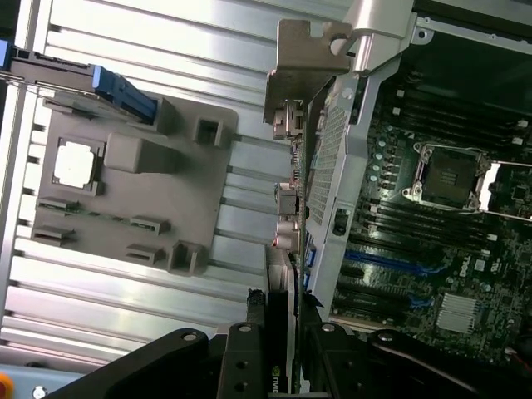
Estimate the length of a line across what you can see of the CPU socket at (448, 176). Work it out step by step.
Real size ≈ 8.0 cm
Edges: (417, 168), (482, 185)
Apparent size = √((482 - 417)² + (185 - 168)²) = 67 px
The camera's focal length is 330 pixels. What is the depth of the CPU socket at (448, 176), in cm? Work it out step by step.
Depth = focal length × real size / apparent size = 330 × 8.0 / 67 = 39.4 cm
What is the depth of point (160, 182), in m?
0.398
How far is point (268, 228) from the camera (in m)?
0.409
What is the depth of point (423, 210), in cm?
39.1
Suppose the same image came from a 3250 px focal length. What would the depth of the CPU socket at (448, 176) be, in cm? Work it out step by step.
Depth = focal length × real size / apparent size = 3250 × 8.0 / 67 = 388.1 cm
